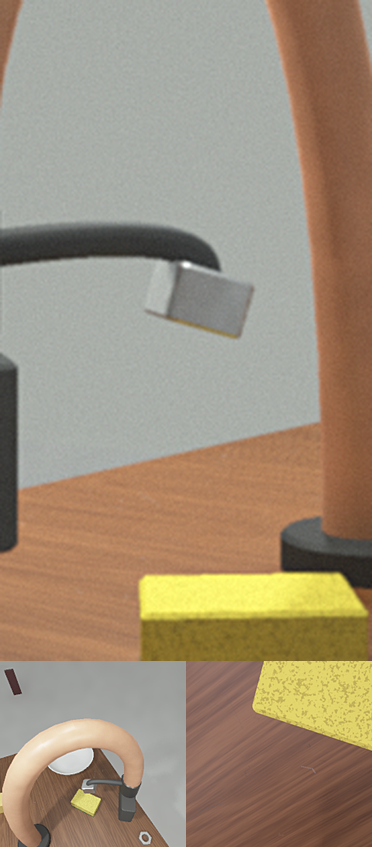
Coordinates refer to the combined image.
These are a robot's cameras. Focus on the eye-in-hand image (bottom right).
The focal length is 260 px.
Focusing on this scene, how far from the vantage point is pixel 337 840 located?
153 millimetres

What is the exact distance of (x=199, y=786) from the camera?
0.155 m

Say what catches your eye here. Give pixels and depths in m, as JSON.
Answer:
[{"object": "sponge", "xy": [341, 677], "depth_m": 0.096}]

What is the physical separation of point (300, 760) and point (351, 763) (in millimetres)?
28

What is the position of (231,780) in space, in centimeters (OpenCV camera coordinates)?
(-2.7, 1.5, 15.2)

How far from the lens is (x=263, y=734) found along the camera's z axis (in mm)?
142

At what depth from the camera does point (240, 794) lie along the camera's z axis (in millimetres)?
153

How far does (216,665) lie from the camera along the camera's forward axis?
0.135 metres

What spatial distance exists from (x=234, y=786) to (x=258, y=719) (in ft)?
0.138

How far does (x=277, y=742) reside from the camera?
142 mm

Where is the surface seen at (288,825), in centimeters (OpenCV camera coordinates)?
(0.6, 4.3, 15.5)

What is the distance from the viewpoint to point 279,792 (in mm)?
150

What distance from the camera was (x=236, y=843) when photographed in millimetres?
163
